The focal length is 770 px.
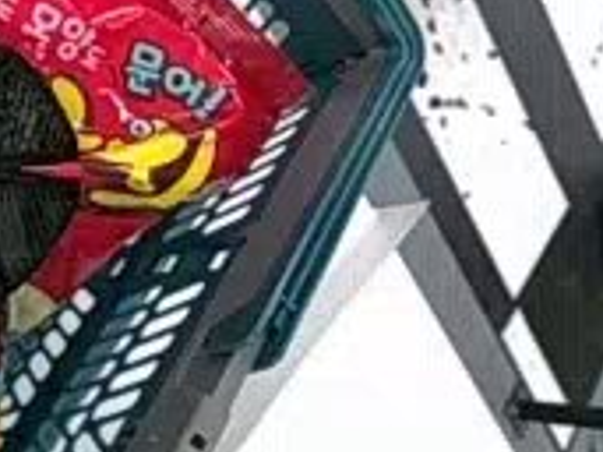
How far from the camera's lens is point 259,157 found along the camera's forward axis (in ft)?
1.075

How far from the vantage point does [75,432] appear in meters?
0.289

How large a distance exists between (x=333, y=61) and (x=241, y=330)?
0.168 m

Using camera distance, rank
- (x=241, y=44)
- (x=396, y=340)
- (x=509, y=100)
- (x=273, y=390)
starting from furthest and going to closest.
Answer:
(x=509, y=100) > (x=396, y=340) > (x=273, y=390) > (x=241, y=44)

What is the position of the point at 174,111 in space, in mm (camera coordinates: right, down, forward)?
(-47, -43, 281)

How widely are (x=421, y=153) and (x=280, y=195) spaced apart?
1500mm

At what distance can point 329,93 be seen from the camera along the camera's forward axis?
0.348m

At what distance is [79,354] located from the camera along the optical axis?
0.322 meters

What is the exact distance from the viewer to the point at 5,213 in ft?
0.759

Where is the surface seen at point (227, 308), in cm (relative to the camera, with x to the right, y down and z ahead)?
(-2.7, 3.0, 28.1)

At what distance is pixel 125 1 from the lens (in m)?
0.263

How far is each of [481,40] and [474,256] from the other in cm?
56.9

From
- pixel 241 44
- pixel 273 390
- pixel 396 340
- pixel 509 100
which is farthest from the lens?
pixel 509 100

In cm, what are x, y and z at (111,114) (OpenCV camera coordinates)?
(-6.6, -3.9, 26.6)

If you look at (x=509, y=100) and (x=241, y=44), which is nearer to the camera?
(x=241, y=44)

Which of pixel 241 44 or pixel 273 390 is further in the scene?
pixel 273 390

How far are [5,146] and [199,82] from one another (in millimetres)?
79

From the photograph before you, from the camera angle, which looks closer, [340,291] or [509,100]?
[340,291]

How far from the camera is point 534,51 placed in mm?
2156

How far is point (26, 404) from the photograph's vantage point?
319 millimetres

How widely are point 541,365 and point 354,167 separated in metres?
1.879

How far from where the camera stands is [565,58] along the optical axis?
228.5 centimetres
